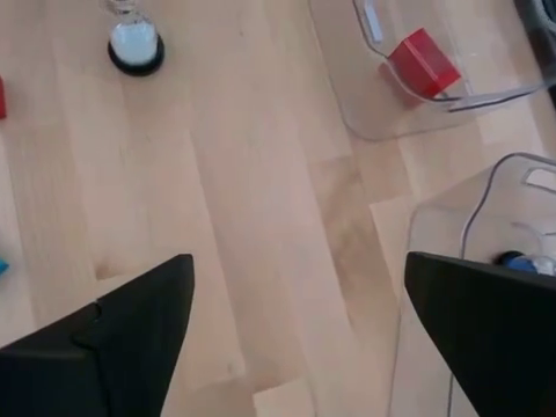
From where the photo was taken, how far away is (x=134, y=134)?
30.9 centimetres

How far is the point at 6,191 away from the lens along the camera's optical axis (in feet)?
0.92

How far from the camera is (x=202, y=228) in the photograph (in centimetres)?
30.7

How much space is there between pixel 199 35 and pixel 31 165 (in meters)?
0.18

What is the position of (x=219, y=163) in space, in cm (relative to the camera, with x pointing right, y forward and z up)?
(-5.0, 31.9, 3.8)

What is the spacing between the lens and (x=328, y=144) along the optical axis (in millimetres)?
344

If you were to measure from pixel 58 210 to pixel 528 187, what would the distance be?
17.10 inches

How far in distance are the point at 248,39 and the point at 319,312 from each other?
0.25 m

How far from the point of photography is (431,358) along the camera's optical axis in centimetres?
32.8

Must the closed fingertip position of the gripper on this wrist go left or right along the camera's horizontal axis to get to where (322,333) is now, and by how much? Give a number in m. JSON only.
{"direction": "right", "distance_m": 0.029}

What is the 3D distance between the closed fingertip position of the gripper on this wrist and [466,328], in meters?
0.04

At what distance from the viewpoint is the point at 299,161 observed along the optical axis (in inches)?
13.18

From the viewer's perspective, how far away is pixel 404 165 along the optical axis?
1.169 feet

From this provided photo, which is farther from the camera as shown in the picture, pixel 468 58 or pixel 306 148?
pixel 468 58

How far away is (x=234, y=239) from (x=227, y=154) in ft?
0.24

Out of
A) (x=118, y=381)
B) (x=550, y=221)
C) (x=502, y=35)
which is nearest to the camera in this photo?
(x=118, y=381)

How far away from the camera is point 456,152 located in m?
0.37

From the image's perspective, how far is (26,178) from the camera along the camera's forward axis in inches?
11.23

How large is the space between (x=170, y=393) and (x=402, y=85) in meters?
0.33

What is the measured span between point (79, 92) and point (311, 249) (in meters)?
0.23

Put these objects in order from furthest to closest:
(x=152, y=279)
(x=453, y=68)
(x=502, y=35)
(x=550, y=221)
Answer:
(x=502, y=35)
(x=550, y=221)
(x=453, y=68)
(x=152, y=279)

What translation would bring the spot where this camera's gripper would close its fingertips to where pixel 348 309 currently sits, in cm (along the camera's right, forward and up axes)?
(5.1, 21.1, -6.8)

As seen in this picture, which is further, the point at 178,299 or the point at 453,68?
the point at 453,68

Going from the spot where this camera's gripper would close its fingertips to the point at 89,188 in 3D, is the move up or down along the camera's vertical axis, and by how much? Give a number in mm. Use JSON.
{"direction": "up", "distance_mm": 34}

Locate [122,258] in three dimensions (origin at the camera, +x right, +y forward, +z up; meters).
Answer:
(-0.122, 0.290, -0.039)

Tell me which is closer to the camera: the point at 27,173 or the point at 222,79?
the point at 27,173

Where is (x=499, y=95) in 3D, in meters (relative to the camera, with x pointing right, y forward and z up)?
(0.231, 0.394, 0.118)
